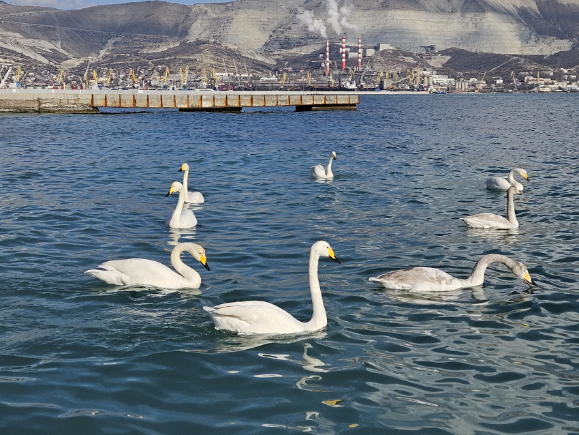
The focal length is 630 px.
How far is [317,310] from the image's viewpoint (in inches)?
286

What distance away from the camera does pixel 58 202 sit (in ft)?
50.8

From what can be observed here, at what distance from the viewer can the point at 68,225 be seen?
42.5ft

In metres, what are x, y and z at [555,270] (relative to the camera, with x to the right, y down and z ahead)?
(4.23, 0.84, 10.02)

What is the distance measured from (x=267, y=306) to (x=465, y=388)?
7.60 ft

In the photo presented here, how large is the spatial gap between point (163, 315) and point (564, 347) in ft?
15.5

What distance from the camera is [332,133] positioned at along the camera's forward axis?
40.4m

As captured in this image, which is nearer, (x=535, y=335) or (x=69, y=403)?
(x=69, y=403)

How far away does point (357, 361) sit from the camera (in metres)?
6.56

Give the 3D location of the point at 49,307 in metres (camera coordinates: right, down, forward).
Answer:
(-3.07, 1.16, 8.05)

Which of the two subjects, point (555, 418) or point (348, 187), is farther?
point (348, 187)

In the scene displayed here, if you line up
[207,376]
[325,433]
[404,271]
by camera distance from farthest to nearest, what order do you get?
[404,271] → [207,376] → [325,433]

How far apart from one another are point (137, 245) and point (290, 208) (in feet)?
16.0

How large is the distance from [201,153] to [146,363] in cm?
2180

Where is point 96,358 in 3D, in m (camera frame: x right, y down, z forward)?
(-2.01, 1.47, 6.56)

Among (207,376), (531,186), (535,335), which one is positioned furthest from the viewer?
(531,186)

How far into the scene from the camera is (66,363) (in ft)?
21.0

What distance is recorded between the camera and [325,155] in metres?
27.8

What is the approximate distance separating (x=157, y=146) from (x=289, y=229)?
741 inches

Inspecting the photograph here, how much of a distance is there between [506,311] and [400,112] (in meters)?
70.5

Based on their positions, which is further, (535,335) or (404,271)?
(404,271)

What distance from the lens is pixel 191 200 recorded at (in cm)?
1580

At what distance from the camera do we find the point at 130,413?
544cm
